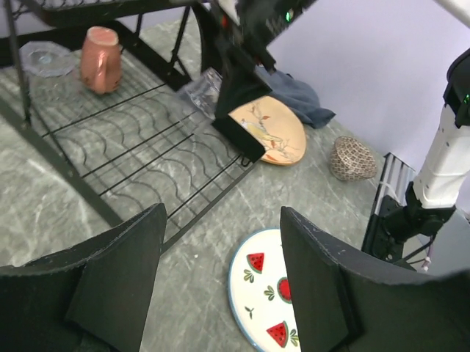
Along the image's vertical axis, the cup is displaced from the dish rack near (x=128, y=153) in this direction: up.
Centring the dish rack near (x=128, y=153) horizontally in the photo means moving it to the right.
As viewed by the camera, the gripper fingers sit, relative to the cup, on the right.
